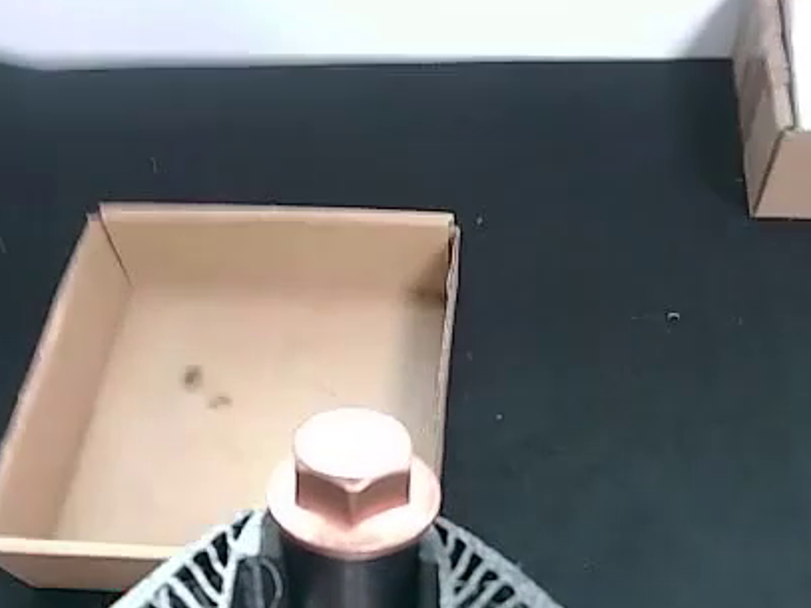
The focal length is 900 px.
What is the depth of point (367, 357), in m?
0.390
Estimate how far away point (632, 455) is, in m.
0.352
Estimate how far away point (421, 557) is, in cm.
12.1
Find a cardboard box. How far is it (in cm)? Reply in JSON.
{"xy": [206, 325], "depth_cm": 41.0}
